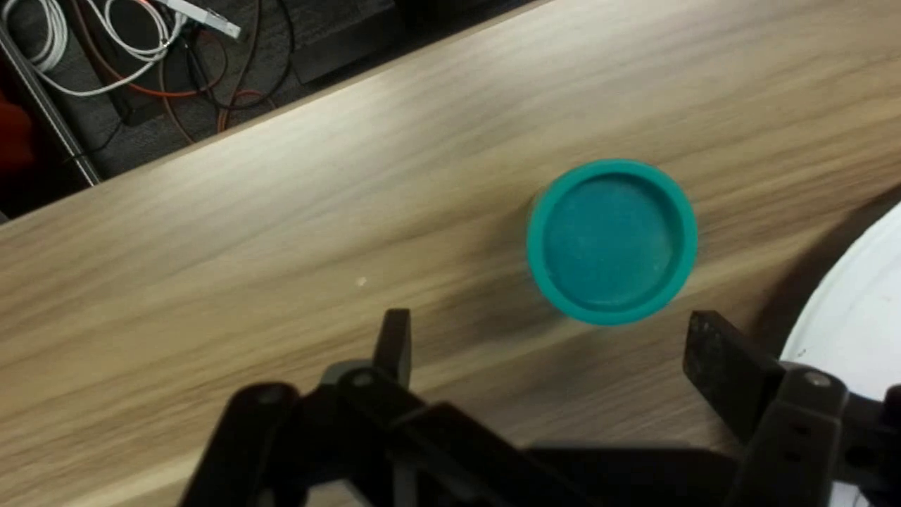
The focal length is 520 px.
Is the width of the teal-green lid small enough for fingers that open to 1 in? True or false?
False
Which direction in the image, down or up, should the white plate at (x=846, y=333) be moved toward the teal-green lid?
up
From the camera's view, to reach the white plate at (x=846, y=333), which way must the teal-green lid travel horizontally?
right
